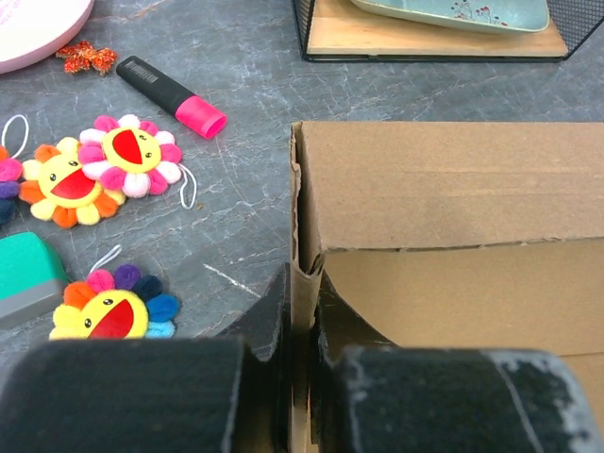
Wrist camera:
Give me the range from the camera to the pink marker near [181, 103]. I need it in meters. 0.297 m
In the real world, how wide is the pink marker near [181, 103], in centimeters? 2.5 cm
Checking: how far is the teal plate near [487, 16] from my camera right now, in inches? 15.0 in
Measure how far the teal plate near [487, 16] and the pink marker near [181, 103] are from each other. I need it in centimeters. 32.3 cm
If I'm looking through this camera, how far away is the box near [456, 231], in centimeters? 9.4 cm
